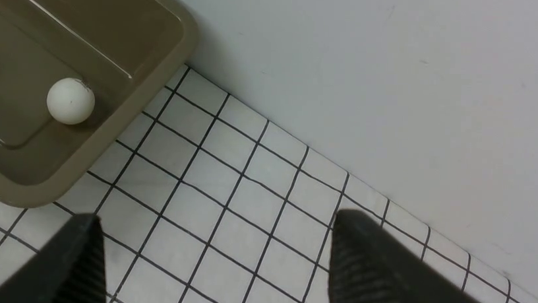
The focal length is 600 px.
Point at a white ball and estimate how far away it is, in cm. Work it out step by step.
Location: (70, 98)
Edges: (47, 101), (94, 101)
Apparent size = 94 - 47 = 47 px
Physical size ≈ 3.9 cm
Depth = focal length * physical size / apparent size = 600 * 3.9 / 47 = 49.8 cm
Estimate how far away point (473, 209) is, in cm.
55.1
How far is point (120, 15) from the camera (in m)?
0.538
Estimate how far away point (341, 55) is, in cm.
50.1
